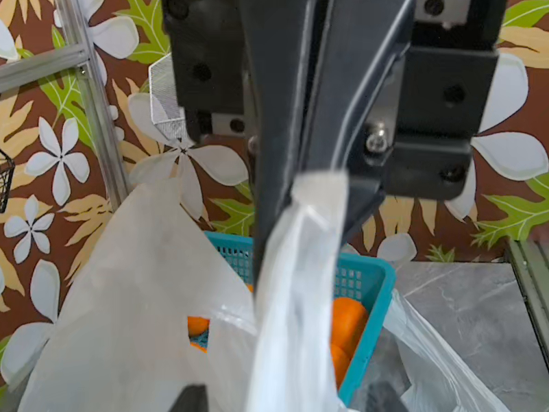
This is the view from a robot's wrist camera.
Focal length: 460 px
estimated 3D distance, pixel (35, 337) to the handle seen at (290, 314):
81.1 cm.
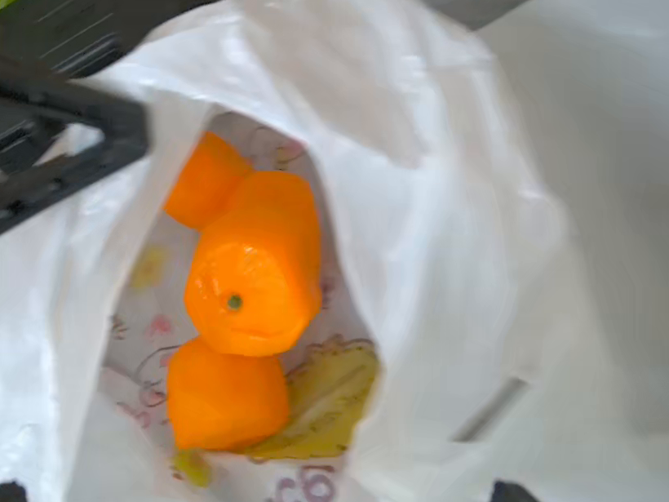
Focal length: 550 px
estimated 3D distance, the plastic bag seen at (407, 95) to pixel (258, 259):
12.5 cm.
